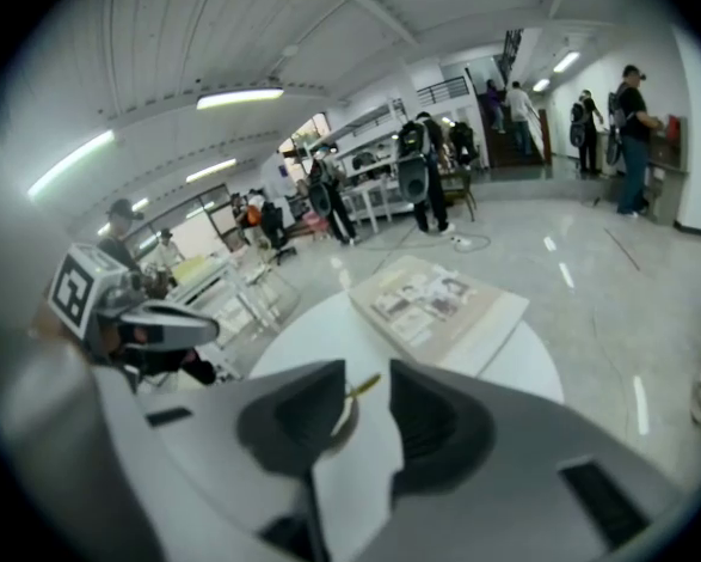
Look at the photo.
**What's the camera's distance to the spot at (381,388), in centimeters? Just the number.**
21.6

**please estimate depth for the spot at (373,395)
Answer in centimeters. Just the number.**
21.2

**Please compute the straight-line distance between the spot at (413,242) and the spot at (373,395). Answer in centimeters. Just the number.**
201.8

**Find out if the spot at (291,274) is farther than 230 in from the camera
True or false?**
false

